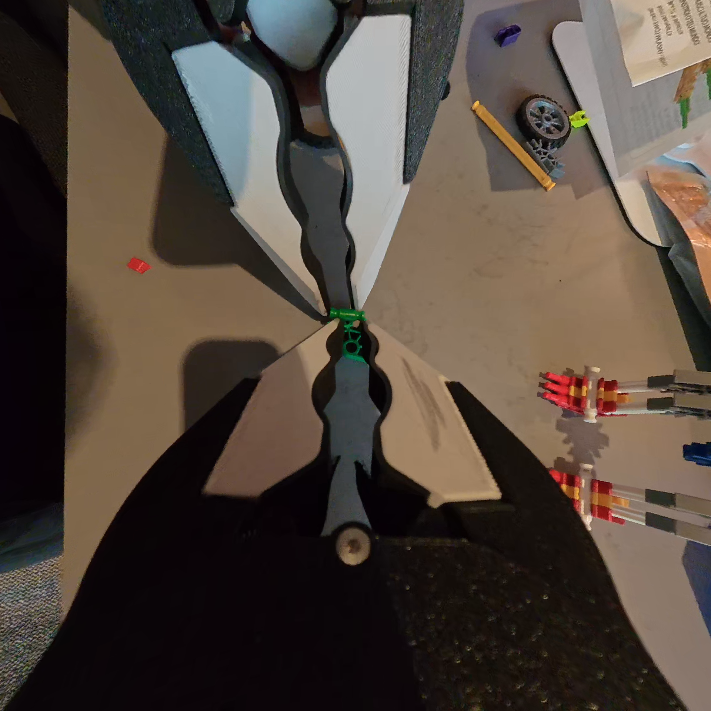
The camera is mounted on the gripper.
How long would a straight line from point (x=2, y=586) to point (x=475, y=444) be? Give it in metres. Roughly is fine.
1.09 m
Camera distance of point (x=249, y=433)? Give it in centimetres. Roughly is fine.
8 cm
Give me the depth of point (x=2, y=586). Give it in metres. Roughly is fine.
0.65 m
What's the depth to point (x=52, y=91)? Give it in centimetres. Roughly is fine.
22 cm
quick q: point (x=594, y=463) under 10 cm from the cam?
no
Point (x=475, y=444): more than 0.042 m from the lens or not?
yes
